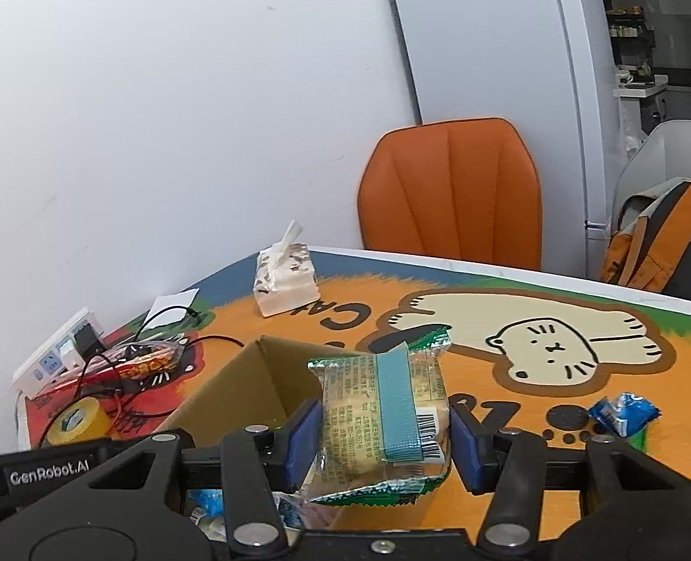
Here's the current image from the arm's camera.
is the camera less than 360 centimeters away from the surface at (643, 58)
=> yes
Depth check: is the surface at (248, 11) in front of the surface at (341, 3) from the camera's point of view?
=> yes
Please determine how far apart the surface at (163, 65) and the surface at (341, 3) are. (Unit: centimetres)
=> A string stretched from the surface at (163, 65) to the surface at (341, 3) would measure 52.5 centimeters.
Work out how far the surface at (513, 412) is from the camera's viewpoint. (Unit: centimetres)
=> Along the camera's viewing axis, the surface at (513, 412) is 32.8 centimeters out.
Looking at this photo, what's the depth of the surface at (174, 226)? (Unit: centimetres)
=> Along the camera's viewing axis, the surface at (174, 226) is 80.5 centimeters out.
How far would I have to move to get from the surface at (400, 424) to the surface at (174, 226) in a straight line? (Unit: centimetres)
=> Straight-line distance, the surface at (400, 424) to the surface at (174, 226): 78.3 centimeters.
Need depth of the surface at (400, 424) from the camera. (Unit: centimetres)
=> The camera is separated from the surface at (400, 424) by 12.5 centimeters.
